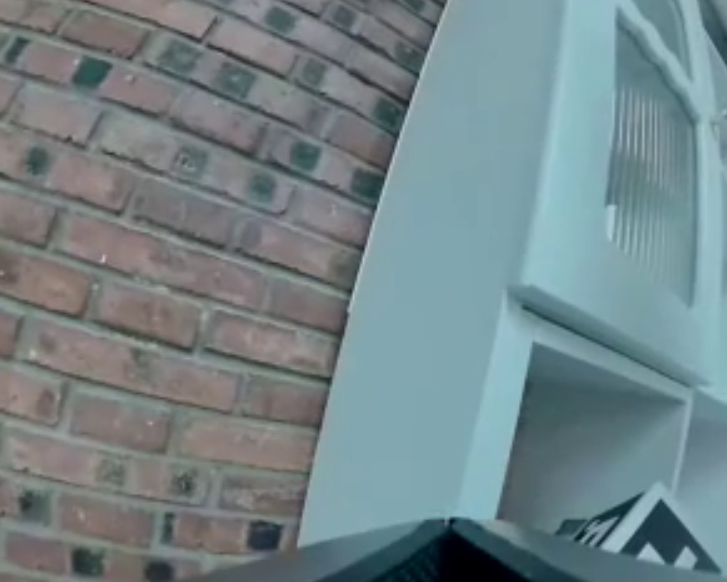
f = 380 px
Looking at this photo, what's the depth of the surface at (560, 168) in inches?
7.7 inches

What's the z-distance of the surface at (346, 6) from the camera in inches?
20.3 inches

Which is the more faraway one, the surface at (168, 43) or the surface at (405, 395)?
The surface at (168, 43)

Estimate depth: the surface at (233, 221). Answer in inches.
17.2 inches

